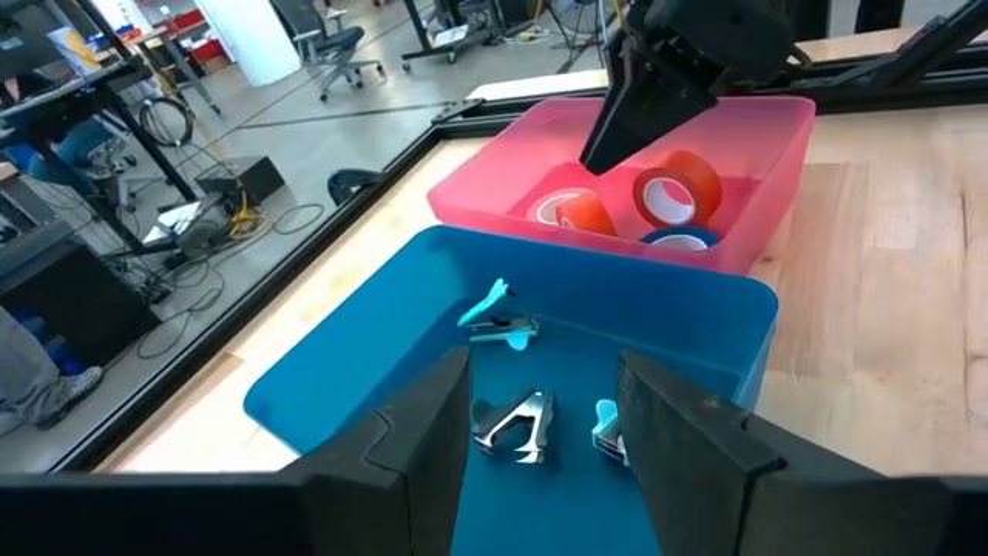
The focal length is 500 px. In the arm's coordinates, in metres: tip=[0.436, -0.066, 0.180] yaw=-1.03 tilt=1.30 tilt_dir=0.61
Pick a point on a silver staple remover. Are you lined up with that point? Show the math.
Silver staple remover: at (533, 413)
Spot straight below the gripper: below the image
Gap right in the image ≈ -0.025 m
Gap up in the image ≈ 0.112 m
Image right, in the arm's axes = (cos(yaw), sin(yaw)) = (cos(-1.03), sin(-1.03)) = (0.515, -0.857)
Image up, in the arm's axes = (-sin(yaw), cos(yaw)) = (0.857, 0.515)
Move = gap right × image right + gap up × image up = -0.025 × (0.515, -0.857) + 0.112 × (0.857, 0.515) = (0.083, 0.079) m
Goal = tip + move = (0.436, -0.066) + (0.083, 0.079) = (0.519, 0.013) m
Length of the move = √(0.083² + 0.079²) = 0.115 m
Lined up (within 0.02 m)? 0.115 ≥ 0.02, so no
